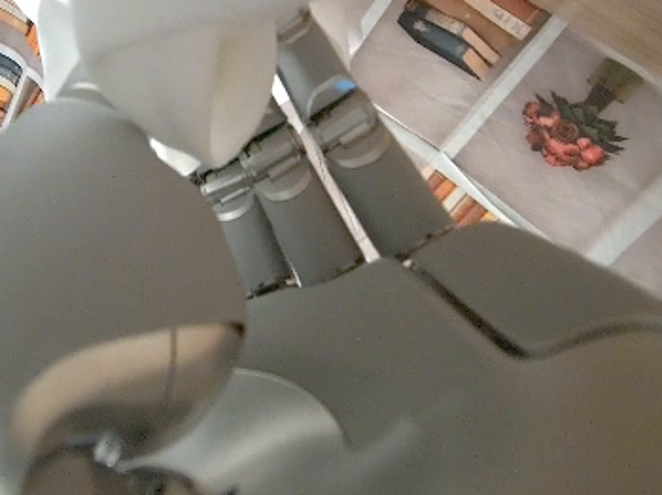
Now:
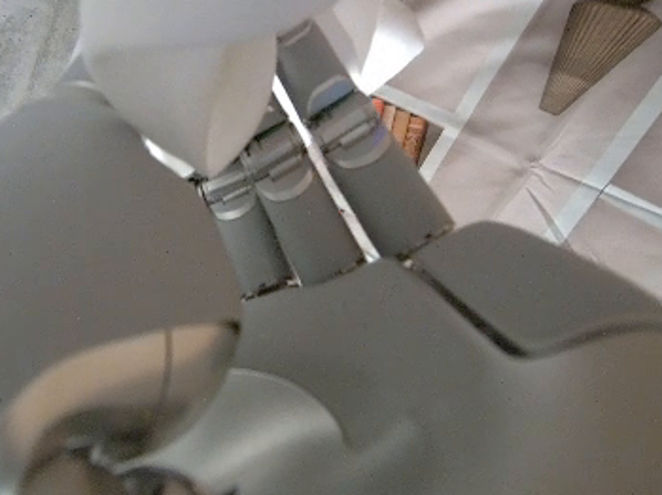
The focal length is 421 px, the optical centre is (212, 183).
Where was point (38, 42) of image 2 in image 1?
out of view
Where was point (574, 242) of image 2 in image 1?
hidden
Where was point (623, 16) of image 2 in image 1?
out of view
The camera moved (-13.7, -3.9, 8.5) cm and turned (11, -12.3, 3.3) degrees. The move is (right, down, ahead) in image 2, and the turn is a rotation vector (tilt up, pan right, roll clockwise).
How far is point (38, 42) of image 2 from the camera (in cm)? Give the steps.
Match in image 1: out of view, so can't triangulate
Estimated depth ~ 78.8 cm
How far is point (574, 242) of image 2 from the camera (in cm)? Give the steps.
Match in image 1: hidden, so can't triangulate
Estimated depth ~ 46.6 cm
